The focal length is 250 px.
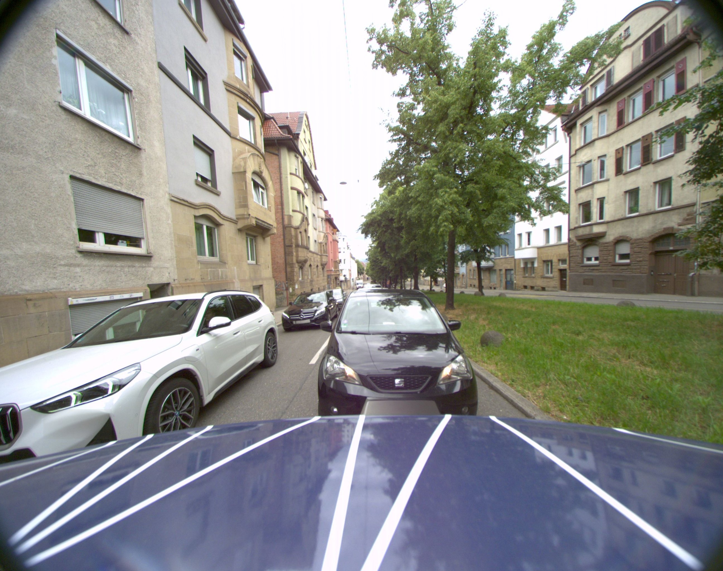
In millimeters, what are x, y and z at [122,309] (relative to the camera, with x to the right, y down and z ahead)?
(-6442, 565, 6807)

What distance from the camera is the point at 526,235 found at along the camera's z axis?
27.8 metres

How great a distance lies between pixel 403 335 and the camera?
405 cm

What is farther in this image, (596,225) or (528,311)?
(596,225)

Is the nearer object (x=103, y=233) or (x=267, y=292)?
(x=103, y=233)

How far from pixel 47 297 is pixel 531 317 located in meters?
12.4

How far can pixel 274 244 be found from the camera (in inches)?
878

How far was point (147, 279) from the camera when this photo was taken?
7632mm

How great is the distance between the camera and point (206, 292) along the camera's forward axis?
10.3 m

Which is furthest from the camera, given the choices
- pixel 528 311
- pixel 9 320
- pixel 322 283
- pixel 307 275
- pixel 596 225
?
pixel 322 283

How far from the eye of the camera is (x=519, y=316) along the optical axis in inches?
346

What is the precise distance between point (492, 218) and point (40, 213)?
429 inches

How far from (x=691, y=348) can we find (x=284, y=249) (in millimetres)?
22333

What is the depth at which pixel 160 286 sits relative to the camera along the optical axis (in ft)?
26.4

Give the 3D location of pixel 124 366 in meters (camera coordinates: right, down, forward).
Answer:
(-2.43, 0.79, 2.59)

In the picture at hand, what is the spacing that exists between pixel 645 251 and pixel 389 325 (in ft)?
73.6

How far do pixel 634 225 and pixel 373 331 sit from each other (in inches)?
911

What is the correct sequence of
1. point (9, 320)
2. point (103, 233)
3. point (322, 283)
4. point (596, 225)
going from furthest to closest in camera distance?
1. point (322, 283)
2. point (596, 225)
3. point (103, 233)
4. point (9, 320)

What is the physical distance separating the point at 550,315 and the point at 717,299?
1290cm

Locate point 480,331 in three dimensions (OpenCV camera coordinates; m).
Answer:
(3.30, 1.21, 7.09)

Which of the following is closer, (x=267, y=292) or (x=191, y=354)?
(x=191, y=354)

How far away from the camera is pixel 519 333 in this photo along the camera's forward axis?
637 centimetres

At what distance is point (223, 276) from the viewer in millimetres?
11644
